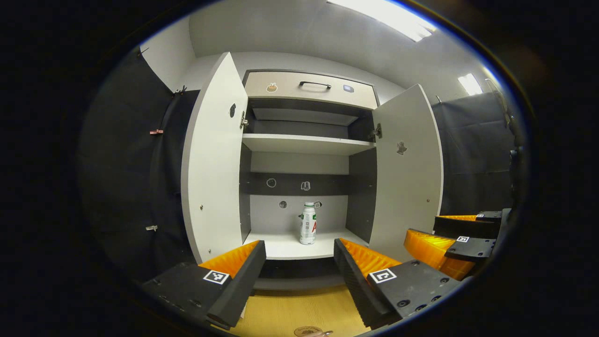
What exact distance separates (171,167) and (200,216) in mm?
866

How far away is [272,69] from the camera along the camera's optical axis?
0.459 metres

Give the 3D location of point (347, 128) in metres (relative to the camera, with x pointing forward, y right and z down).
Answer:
(0.761, 0.267, -0.265)

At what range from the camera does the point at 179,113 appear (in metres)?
0.739

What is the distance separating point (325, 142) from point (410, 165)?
11.64 inches

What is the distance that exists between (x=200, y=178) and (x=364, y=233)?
626mm

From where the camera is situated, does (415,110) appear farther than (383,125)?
No

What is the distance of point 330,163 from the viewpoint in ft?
2.466

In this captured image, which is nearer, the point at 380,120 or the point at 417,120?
the point at 417,120

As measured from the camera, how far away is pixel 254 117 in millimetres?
665

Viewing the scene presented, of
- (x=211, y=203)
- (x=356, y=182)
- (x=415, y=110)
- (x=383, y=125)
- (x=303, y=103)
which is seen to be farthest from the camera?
(x=356, y=182)

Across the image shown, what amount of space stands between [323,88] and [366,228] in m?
0.649

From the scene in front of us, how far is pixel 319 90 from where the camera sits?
47.2 cm

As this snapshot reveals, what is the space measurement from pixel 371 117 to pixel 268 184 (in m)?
0.574

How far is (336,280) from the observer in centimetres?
48.3

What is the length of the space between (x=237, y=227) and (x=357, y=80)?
0.772 metres

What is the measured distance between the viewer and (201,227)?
7.73 inches

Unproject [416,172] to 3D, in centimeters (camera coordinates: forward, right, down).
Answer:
(30.1, 30.6, 0.4)

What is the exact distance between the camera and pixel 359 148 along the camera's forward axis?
0.580m

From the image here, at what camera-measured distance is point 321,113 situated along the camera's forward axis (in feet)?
2.047

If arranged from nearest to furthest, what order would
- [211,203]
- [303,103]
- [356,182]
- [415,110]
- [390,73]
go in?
[211,203] → [415,110] → [303,103] → [356,182] → [390,73]

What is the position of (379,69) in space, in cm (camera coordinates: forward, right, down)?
(140.2, 114.1, -162.2)

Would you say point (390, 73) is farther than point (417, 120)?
Yes
